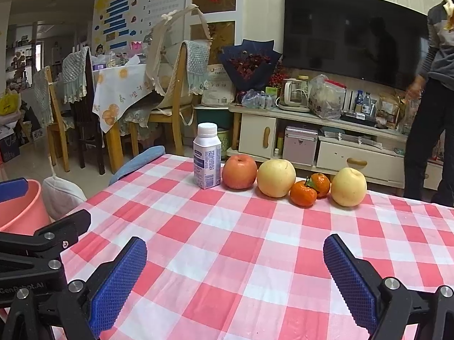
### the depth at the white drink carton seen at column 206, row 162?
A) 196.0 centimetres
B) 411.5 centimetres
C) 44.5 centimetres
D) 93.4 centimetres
C

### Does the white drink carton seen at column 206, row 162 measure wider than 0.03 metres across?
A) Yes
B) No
A

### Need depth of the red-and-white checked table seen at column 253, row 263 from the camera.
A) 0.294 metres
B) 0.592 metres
A

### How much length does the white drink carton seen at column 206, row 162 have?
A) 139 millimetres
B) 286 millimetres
A

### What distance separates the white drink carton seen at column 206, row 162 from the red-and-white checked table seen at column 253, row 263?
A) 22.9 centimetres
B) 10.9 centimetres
A

